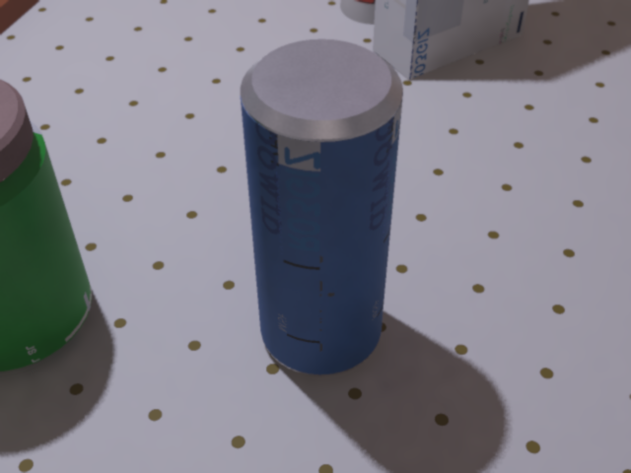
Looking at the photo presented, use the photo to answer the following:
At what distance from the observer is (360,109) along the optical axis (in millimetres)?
244

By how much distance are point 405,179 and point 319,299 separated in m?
0.14

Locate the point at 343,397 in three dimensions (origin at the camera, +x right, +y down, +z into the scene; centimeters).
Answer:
(1.2, 6.7, 32.9)

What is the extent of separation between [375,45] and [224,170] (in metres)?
0.14

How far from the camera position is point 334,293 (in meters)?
0.29

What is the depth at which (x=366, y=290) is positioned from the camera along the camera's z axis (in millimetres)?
301

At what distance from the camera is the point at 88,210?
0.41 meters

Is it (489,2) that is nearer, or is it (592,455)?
(592,455)

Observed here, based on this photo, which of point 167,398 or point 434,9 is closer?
point 167,398

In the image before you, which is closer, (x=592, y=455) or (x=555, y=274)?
(x=592, y=455)

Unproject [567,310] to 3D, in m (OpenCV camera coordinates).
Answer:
(0.114, 0.034, 0.360)

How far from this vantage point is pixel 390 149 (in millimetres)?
260

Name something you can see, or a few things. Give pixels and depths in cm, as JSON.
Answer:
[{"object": "can", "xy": [320, 198], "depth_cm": 25.8}]

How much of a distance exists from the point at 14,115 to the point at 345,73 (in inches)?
4.67

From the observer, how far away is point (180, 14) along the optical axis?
538 mm

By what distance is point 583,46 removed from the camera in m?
0.51

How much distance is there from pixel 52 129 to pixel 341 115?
0.864 ft

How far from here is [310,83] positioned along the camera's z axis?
254mm
